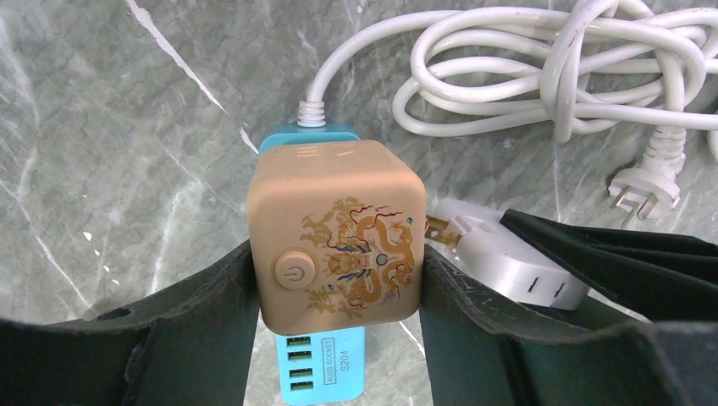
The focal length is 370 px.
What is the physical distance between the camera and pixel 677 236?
15.0 centimetres

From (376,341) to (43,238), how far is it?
0.656 feet

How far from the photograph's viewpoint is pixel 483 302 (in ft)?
0.280

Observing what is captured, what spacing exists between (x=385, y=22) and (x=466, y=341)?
14.8 centimetres

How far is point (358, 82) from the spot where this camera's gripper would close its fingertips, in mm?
89

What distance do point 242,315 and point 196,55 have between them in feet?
0.422

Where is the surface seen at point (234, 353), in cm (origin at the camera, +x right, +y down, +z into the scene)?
(-3.7, 4.4, 10.8)

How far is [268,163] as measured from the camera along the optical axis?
0.127 meters

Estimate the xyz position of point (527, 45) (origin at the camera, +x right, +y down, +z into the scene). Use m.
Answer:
(0.084, -0.079, 0.180)

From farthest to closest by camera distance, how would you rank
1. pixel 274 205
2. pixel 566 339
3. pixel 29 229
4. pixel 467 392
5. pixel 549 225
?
pixel 29 229
pixel 549 225
pixel 274 205
pixel 467 392
pixel 566 339

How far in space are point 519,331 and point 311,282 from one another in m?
0.069

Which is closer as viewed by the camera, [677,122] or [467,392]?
[467,392]

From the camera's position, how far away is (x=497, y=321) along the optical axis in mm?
72

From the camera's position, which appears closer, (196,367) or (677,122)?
(196,367)

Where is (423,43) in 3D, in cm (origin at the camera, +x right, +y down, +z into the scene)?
(3.0, -7.4, 16.7)

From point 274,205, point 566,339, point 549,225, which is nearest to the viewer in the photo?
point 566,339

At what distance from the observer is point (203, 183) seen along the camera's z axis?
0.194 meters

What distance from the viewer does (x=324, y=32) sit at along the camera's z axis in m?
0.178

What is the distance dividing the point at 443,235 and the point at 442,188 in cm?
6.4

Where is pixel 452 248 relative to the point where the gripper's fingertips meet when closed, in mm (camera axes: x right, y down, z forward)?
(46, 1, 5)

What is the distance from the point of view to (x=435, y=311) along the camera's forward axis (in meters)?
0.113

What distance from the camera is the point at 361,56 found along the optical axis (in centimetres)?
18.4

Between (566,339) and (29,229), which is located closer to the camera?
(566,339)

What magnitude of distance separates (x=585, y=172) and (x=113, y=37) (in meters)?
0.265

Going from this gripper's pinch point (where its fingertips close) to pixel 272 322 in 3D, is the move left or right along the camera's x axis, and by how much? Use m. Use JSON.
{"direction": "left", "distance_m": 0.022}

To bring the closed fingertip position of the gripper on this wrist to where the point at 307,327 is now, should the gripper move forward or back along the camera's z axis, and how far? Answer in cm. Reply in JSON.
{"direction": "back", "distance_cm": 2.6}

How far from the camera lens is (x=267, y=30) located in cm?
17.4
